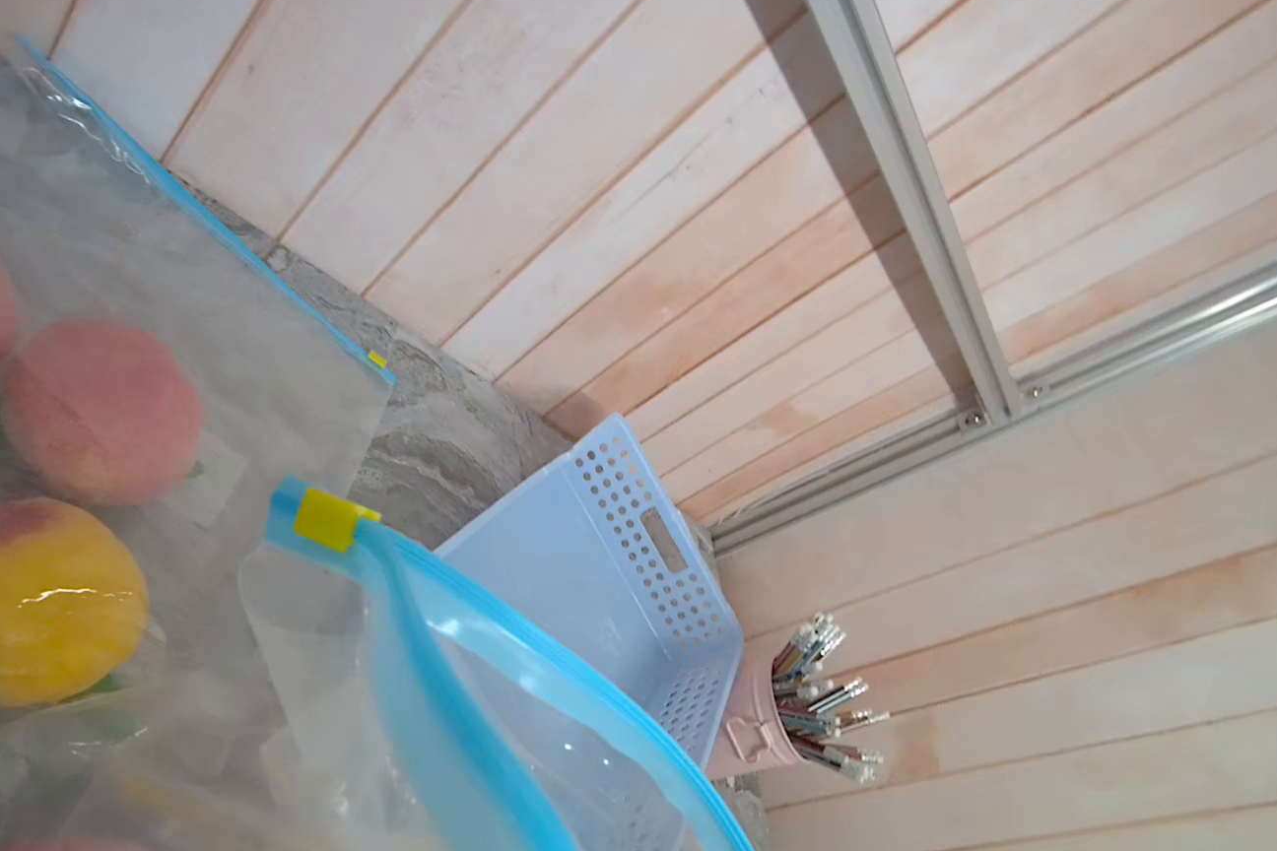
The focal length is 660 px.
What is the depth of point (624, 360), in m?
0.613
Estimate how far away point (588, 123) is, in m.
0.432
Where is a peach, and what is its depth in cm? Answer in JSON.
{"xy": [19, 584], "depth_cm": 23.2}
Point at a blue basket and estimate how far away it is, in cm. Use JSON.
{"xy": [584, 552], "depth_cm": 61.7}
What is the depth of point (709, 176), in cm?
47.6
